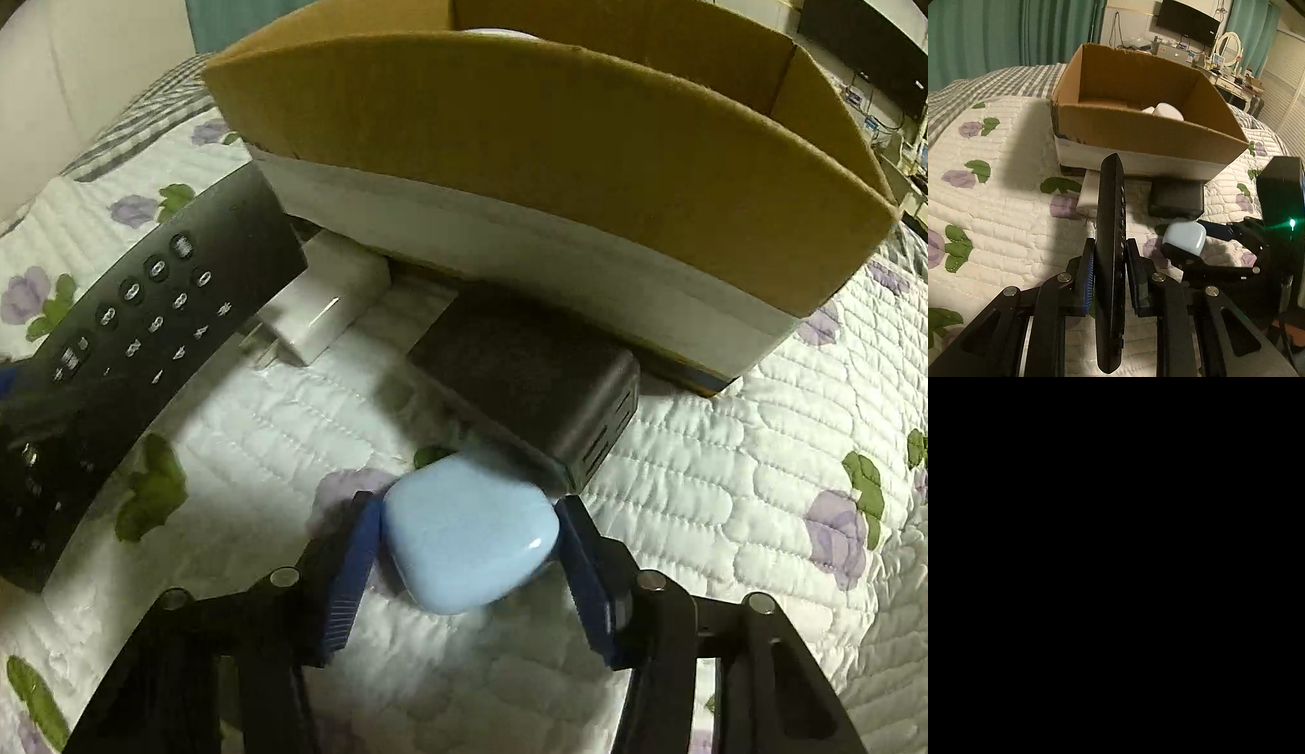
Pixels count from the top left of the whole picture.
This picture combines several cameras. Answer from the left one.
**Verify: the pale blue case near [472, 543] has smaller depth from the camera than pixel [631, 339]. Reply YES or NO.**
YES

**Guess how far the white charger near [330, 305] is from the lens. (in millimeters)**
146 millimeters

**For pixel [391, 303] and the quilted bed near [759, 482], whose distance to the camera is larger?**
pixel [391, 303]

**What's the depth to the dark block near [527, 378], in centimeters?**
10.7 centimeters

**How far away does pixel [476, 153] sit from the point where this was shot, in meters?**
0.088 meters

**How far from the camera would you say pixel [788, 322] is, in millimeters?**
79 millimeters

